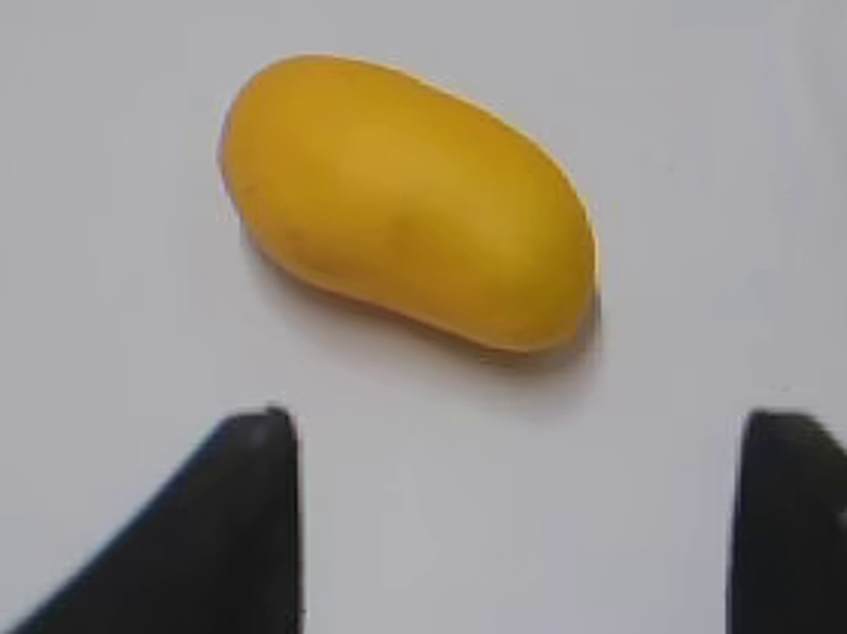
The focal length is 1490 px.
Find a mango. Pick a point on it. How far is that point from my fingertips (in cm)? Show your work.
Where the fingertips would meet: at (514, 561), depth ≈ 12.0 cm
Mango: at (380, 189), depth ≈ 39.2 cm
Forward = object depth − fingertip depth = 39.2 − 12.0 = 27.2 cm
Right of the fingertips ≈ -2.9 cm
Down from the fingertips ≈ -1.7 cm
Distance = √(forward² + right² + down²) = √(27.2² + (-2.9)² + (-1.7)²) = 27.4 cm
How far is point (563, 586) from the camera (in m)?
0.367
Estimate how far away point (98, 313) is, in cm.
42.3
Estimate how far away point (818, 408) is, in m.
0.398
